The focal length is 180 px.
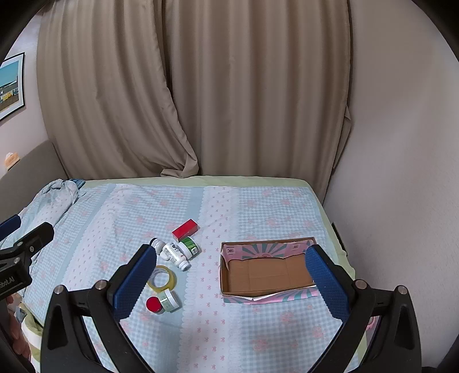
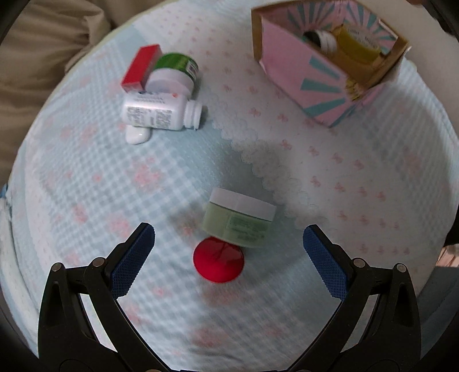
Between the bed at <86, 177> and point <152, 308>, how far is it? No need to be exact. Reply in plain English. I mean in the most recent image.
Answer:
Straight line: 23 cm.
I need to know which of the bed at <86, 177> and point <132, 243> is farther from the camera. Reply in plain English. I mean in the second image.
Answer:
That's the bed at <86, 177>.
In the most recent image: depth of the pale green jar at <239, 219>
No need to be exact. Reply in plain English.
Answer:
Its depth is about 15 cm.
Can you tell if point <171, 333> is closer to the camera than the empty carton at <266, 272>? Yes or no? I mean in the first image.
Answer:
yes
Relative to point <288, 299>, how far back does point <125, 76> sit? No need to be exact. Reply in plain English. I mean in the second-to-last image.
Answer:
The gap is 21 cm.
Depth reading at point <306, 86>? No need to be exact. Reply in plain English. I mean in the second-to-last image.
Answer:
About 68 cm.
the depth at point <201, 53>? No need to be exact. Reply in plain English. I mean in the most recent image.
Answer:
I'd say 25 cm.
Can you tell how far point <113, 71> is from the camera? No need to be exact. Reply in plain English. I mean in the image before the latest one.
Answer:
That's 62 cm.
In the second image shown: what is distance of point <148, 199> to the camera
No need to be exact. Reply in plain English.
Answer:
21 cm from the camera.
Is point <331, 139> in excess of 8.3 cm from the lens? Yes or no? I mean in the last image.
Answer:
yes
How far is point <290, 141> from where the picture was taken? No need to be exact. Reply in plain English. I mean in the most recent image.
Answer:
Close to 21 cm.
